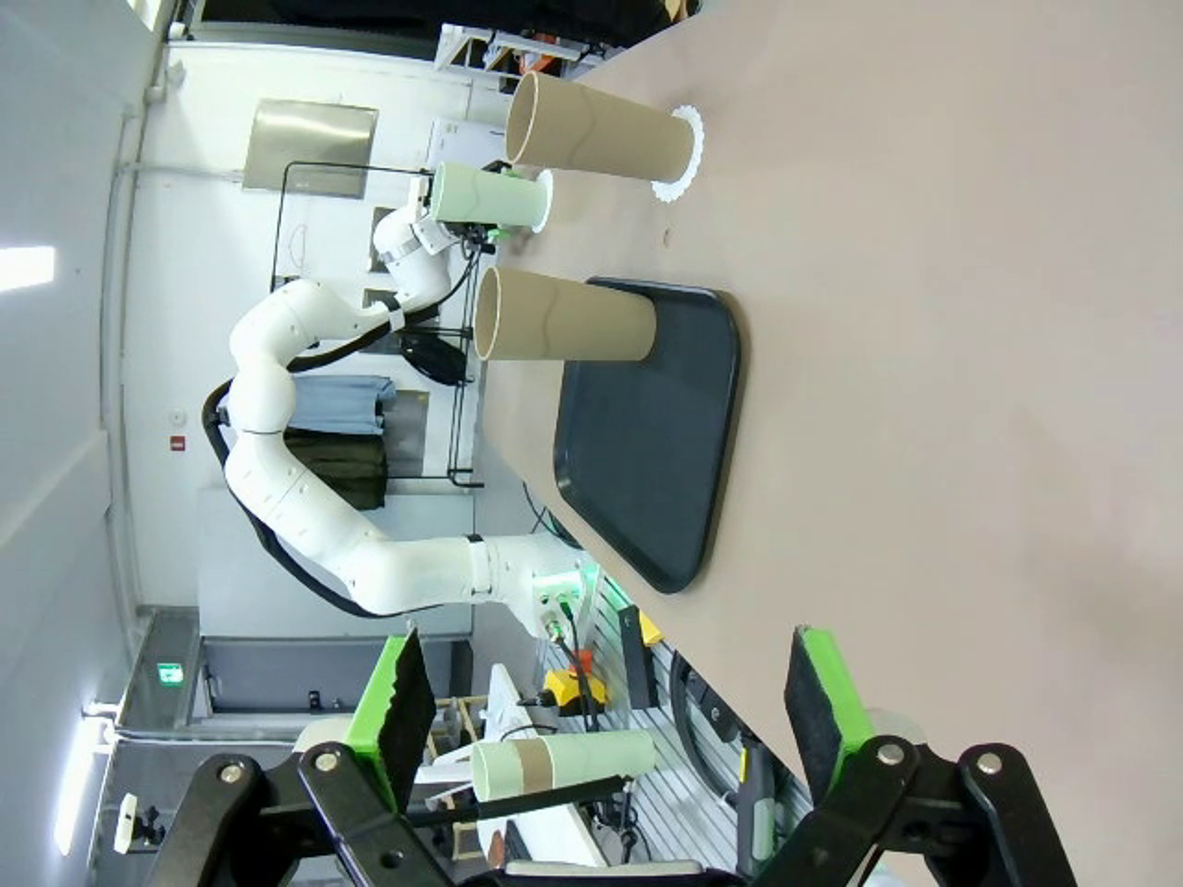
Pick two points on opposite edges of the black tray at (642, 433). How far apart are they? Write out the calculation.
True size ≈ 26.4 cm
Opposite edges: (624, 558), (663, 286)
Apparent size = √((663 − 624)² + (558 − 286)²) = 275 px
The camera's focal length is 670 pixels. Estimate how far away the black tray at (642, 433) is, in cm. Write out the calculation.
Depth = focal length × true size / apparent size = 670 × 26.4 / 275 = 64.3 cm
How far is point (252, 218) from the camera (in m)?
3.609
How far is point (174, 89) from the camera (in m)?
3.148
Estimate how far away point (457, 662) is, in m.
5.090
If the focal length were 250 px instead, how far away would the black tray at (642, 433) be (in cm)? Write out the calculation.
Depth = focal length × true size / apparent size = 250 × 26.4 / 275 = 24.0 cm
